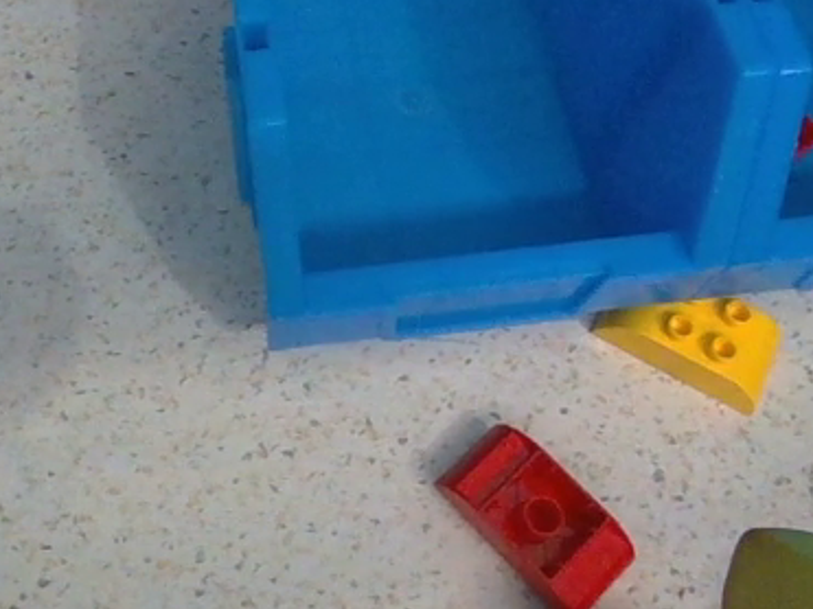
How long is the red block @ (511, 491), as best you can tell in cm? About 5.9cm.
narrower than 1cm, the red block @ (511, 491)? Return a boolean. False
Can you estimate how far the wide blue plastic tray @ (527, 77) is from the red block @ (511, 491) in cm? About 18.3cm.
